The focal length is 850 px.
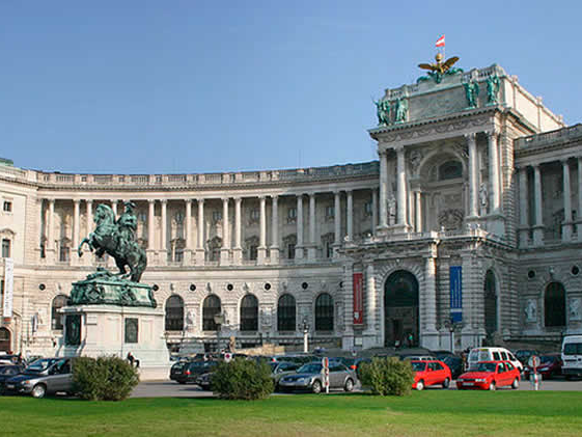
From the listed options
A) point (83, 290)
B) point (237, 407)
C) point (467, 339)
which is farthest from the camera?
point (467, 339)

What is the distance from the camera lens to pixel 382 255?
7363 cm

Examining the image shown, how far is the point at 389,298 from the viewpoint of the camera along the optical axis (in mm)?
73927

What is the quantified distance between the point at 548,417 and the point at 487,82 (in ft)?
183

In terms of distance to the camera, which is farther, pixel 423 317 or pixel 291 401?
pixel 423 317

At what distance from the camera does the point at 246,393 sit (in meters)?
30.3

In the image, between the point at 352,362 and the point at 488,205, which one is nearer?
the point at 352,362

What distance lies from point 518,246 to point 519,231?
1.36 meters

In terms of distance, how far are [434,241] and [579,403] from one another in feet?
137

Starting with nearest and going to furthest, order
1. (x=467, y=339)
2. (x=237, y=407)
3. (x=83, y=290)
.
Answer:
1. (x=237, y=407)
2. (x=83, y=290)
3. (x=467, y=339)

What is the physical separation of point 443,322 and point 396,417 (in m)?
47.0

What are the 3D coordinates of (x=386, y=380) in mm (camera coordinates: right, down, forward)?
(3804, 6448, 33663)

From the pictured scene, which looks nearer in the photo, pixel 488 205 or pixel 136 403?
pixel 136 403

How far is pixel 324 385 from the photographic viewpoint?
123 feet

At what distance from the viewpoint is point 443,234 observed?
71.8 metres

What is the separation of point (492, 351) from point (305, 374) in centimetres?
1371

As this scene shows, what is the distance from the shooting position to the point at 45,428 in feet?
71.6

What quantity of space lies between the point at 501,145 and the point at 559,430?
5743 cm

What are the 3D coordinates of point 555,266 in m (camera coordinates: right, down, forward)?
(23.15, 4.18, 73.55)

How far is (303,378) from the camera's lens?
124 feet

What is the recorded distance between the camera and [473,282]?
6920 centimetres

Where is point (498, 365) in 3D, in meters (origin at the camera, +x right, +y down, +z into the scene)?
(9.83, 6.98, 39.88)

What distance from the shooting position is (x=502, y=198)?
75225 mm
